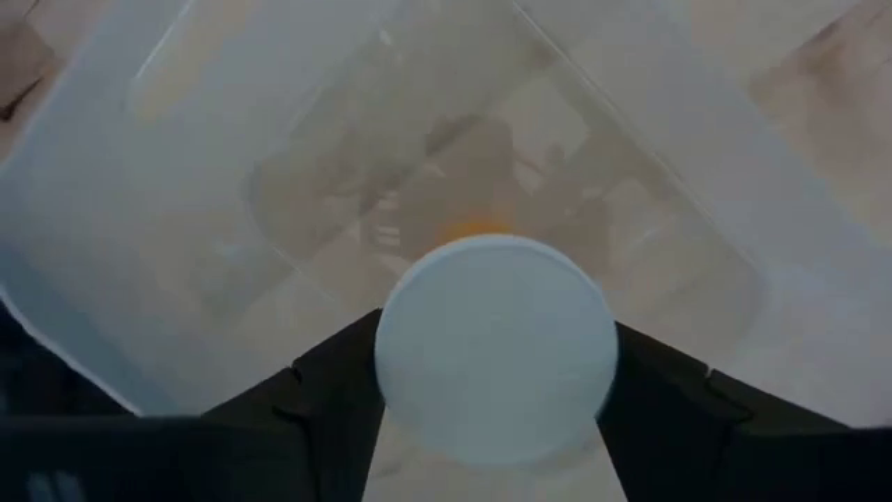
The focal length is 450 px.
More than 2 cm wide: is that true of the white cap? Reply YES or NO. Answer: YES
At what distance from the camera does the white cap appear? Answer: Looks like 8.1 cm.
